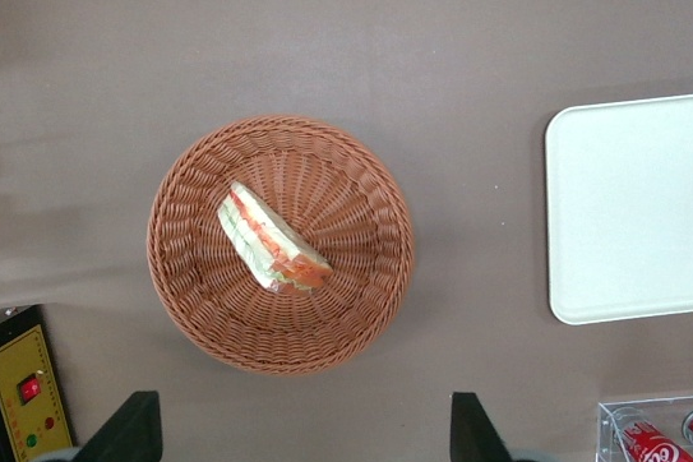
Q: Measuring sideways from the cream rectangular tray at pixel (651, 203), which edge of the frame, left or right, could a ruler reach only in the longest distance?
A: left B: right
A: A
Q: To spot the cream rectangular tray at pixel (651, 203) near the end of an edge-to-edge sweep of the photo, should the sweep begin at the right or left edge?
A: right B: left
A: B
